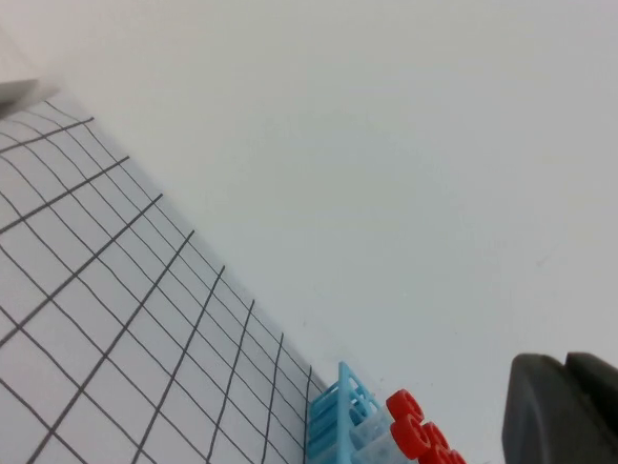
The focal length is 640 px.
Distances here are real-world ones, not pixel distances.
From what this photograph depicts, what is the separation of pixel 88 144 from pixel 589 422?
1.844 feet

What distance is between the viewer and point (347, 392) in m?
0.582

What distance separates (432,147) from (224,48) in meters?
0.224

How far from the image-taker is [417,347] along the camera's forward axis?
2.291ft

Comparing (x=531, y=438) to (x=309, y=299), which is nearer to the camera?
(x=531, y=438)

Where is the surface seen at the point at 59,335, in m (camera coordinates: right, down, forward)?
(-0.144, 0.059, 0.372)

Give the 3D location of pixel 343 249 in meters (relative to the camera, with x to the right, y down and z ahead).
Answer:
(0.036, 0.019, 0.672)

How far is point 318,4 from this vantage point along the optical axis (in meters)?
0.602

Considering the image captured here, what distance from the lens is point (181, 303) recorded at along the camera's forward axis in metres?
0.533

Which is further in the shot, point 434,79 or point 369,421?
point 434,79

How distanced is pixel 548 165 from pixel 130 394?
451 millimetres

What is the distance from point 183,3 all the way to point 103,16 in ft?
0.251

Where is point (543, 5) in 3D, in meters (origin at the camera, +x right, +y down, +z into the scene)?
(0.216, -0.208, 0.592)

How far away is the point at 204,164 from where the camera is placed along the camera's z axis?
65.0 centimetres

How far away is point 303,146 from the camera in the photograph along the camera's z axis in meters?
0.642

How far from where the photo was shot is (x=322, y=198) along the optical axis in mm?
656

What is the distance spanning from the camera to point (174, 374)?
45.2 cm

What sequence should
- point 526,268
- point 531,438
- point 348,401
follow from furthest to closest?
point 526,268, point 348,401, point 531,438

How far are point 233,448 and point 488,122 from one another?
386 millimetres

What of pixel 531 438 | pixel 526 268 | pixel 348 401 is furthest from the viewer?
pixel 526 268

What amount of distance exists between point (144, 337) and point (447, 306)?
35.2cm

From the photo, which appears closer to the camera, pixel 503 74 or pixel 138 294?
pixel 138 294

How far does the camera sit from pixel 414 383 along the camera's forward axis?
0.711 m
